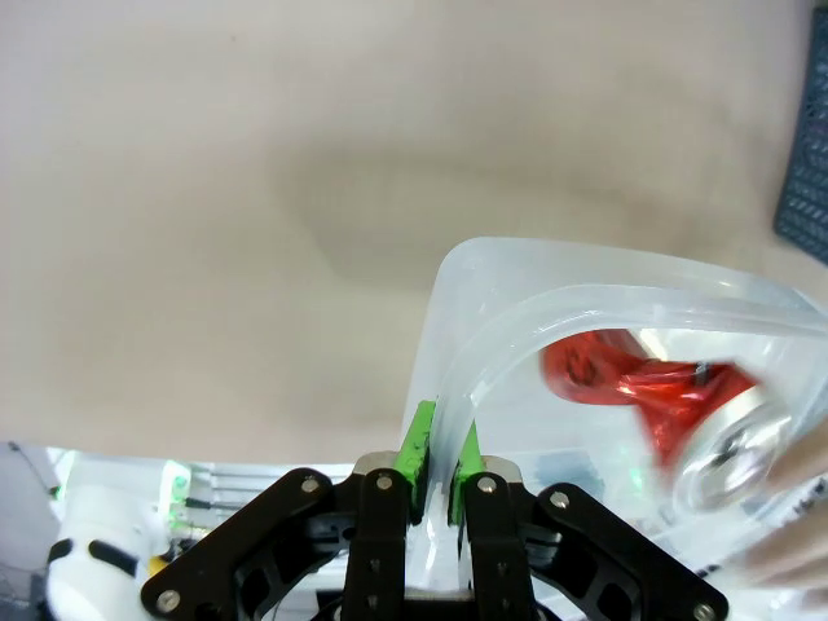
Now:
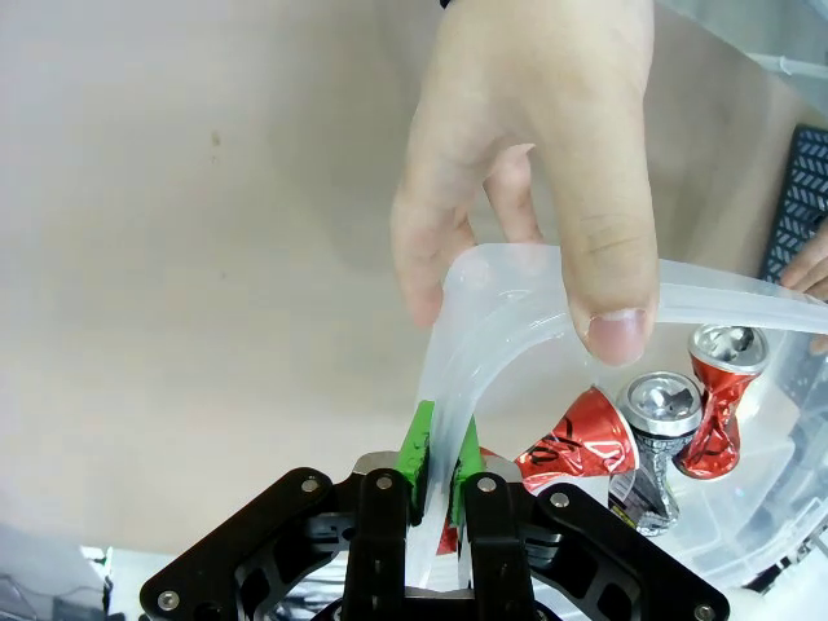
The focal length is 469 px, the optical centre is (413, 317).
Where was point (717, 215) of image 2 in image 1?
[749, 69]
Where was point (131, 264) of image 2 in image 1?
[124, 33]
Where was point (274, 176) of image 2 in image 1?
out of view
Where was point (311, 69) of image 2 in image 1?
out of view
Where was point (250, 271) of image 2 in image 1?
[259, 36]
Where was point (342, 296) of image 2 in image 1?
[363, 73]
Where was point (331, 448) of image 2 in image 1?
[335, 285]
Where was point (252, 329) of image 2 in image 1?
[253, 108]
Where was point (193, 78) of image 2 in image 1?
out of view
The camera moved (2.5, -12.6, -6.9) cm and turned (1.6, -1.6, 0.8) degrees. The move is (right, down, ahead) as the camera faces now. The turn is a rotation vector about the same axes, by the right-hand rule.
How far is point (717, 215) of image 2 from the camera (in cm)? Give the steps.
In image 1: (749, 69)
Lens distortion: too large to triangulate
Depth by eye ≈ 37.4 cm
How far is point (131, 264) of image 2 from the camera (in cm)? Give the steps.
In image 1: (124, 33)
Lens distortion: too large to triangulate
Depth by eye ≈ 28.6 cm
